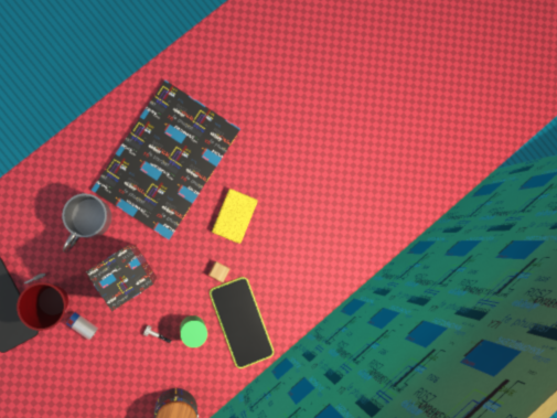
Q1. Between the battery near (82,325) and the spot at pixel (89,220), how far is it? Roughly is fine. Say it as you would aloud.
A1. One hundred eighty-seven millimetres.

Q2. Give the depth of the spot at pixel (89,220) relative to the camera. Roughly is fine. Say it as you would aloud.
A2. One thousand one hundred twenty-six millimetres.

Q3. depth of the mug near (85,218)
Roughly is fine. Say it as you would aloud.
A3. One thousand one hundred twenty-five millimetres.

